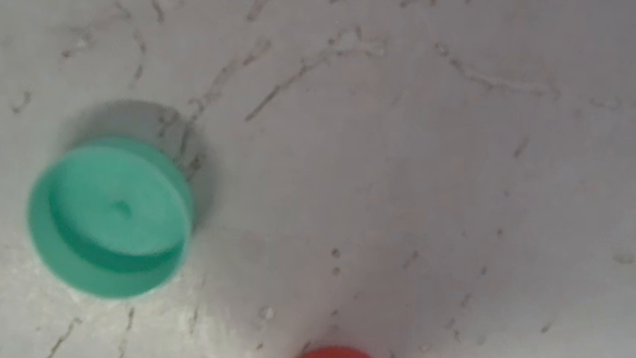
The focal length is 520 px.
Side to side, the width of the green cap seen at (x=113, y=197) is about 2.8 centimeters.
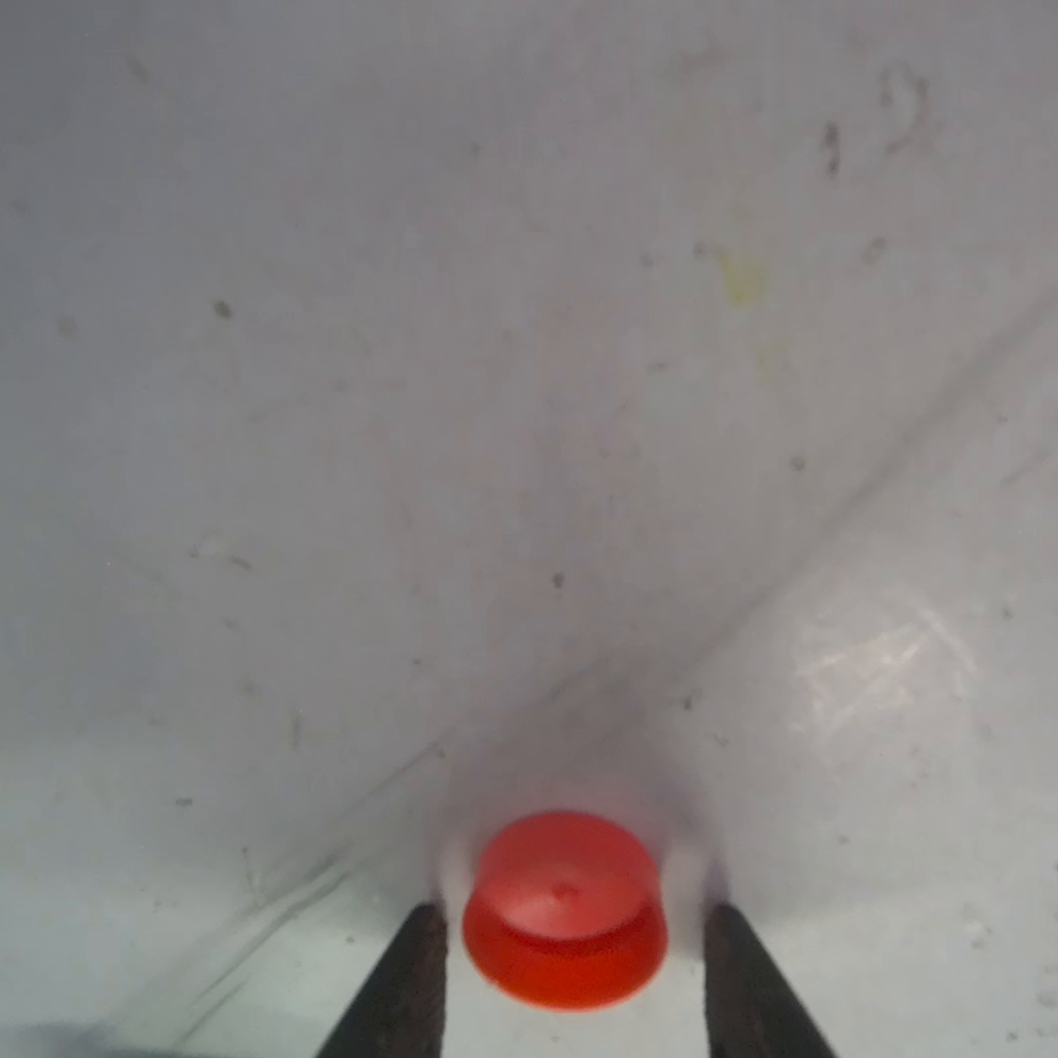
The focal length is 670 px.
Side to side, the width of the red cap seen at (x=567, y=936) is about 2.7 centimeters.
